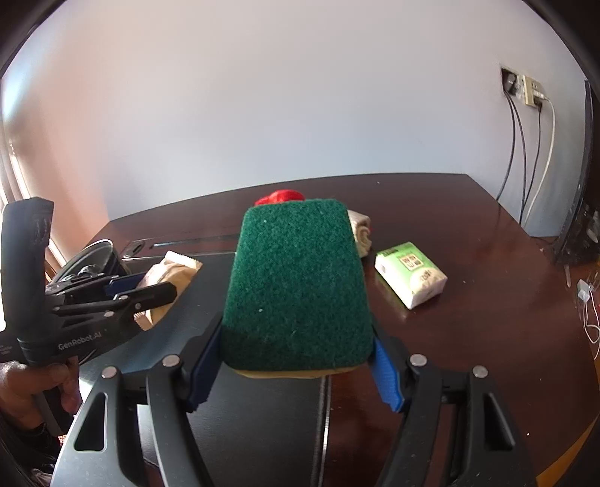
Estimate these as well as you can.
farther object (the surface at 138,257 | the surface at 356,336): The surface at 138,257.
distance between the surface at 138,257 and the surface at 115,175: 44.3 centimetres.
depth order the surface at 315,402 vs the surface at 311,263 - farther: The surface at 315,402.
the surface at 115,175 distance from viewpoint: 56.6 centimetres.
direct distance the surface at 356,336–the surface at 311,263: 4.2 centimetres.
viewer distance to the surface at 450,170: 40.9 centimetres.
the surface at 224,95 distance from lens: 39.8 centimetres.
